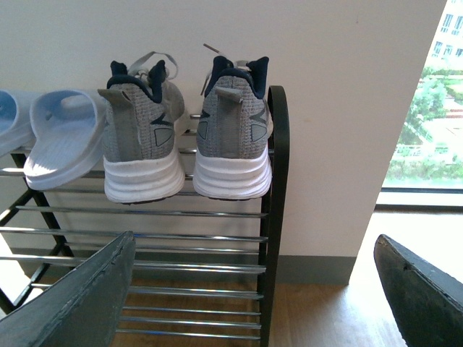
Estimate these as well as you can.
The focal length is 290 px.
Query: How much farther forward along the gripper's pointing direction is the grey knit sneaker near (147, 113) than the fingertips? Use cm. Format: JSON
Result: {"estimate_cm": 18.2}
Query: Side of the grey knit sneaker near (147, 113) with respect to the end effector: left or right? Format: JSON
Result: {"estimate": "left"}
